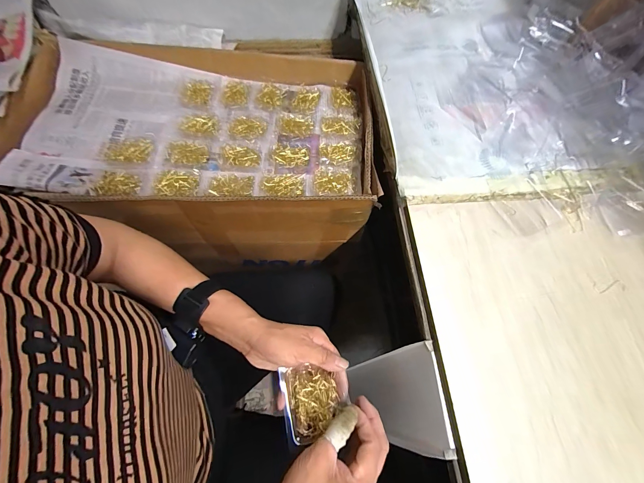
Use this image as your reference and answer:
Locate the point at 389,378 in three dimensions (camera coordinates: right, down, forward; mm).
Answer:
(89, 180, 381)

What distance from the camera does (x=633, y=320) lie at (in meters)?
0.358

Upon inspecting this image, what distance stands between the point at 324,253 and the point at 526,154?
39.0 cm

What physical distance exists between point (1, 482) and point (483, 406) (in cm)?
38.9

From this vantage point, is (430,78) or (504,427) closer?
(504,427)

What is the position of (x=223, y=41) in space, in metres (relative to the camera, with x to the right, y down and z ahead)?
(-0.216, -0.440, 0.636)

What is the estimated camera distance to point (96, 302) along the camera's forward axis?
0.248 metres

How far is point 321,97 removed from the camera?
561mm

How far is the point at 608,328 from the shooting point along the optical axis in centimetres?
34.9

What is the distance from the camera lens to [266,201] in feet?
1.385

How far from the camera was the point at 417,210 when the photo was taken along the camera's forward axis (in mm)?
411

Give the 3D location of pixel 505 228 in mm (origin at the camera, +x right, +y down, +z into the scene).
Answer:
(253, -17, 401)

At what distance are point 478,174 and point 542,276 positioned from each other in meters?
0.166

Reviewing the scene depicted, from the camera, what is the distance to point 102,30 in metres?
0.563

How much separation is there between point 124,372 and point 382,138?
1.451ft

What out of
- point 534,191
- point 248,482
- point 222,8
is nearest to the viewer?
point 534,191

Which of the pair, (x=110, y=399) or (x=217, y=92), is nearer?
(x=110, y=399)

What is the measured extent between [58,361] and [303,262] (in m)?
0.484

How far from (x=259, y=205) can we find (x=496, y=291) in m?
0.339

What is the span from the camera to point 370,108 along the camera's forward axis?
1.654ft

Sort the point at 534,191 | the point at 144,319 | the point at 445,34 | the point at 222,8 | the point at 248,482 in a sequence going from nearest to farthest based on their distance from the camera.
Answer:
1. the point at 144,319
2. the point at 534,191
3. the point at 248,482
4. the point at 445,34
5. the point at 222,8

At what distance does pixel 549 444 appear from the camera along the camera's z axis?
0.981 ft

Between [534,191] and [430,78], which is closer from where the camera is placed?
[534,191]
